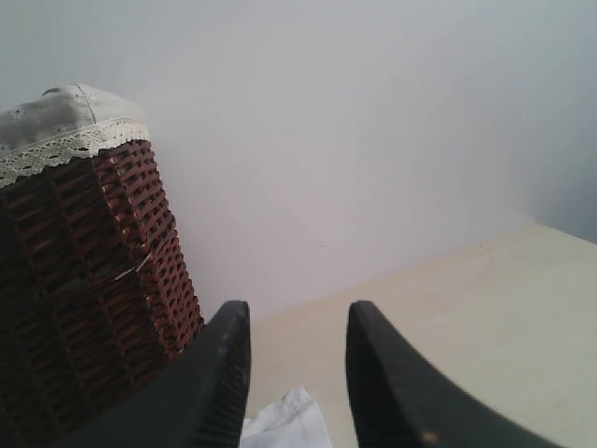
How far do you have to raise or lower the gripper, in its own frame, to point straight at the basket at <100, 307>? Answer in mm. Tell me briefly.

Go 169 mm down.

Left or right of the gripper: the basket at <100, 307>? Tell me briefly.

Left, as far as I can tell.

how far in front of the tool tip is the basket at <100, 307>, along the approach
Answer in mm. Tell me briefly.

Roughly 272 mm ahead of the tips.

